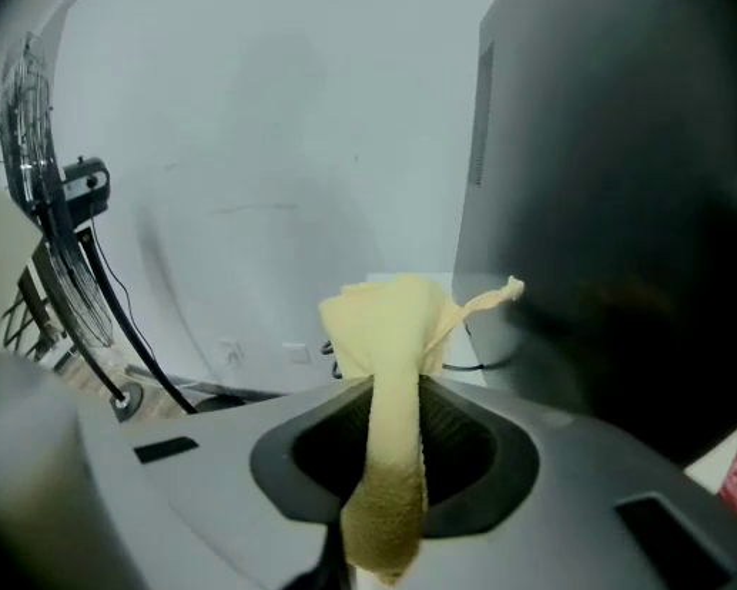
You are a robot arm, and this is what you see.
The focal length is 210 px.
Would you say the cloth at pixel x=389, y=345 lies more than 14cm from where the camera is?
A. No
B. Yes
A
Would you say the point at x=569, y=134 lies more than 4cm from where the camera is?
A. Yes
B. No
A
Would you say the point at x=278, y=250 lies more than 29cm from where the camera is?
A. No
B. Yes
B
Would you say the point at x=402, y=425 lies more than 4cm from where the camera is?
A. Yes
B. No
A
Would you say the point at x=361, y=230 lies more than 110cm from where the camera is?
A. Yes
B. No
B
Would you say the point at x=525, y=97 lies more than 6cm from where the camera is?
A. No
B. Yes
B
